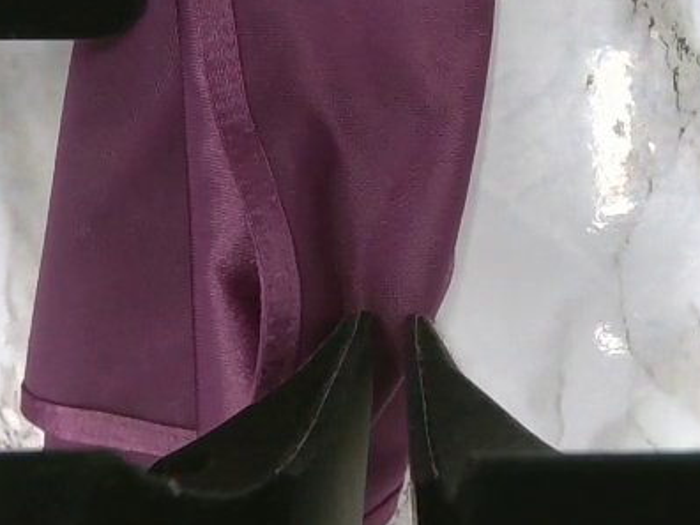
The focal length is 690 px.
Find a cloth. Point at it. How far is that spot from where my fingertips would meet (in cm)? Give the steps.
Where the fingertips would meet: at (383, 331), depth ≈ 14.9 cm
Cloth: at (269, 142), depth ≈ 15.8 cm
Ahead = object depth − fingertip depth = 15.8 − 14.9 = 0.9 cm
Right of the fingertips ≈ -2.6 cm
Down from the fingertips ≈ -4.2 cm
Straight-line distance = √(ahead² + right² + down²) = √(0.9² + (-2.6)² + (-4.2)²) = 5.0 cm
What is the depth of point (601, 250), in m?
0.179
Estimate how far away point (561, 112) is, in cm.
16.9
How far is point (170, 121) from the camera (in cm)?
16.0
